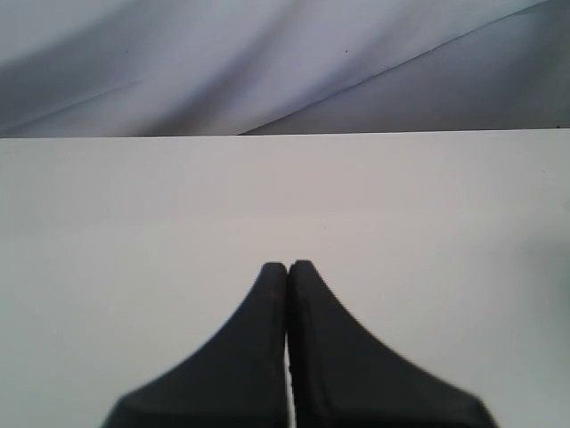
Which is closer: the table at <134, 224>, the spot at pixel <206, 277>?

The spot at pixel <206, 277> is nearer the lens.

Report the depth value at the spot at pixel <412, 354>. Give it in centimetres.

Around 33.8 centimetres.

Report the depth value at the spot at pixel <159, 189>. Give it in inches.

21.8 inches, roughly.

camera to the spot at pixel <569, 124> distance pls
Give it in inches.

I'd estimate 42.7 inches.

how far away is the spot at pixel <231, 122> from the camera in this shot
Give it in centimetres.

The depth is 99.0 centimetres.

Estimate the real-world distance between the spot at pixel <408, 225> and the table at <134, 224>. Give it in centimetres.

Roughly 30.4 centimetres in a straight line.

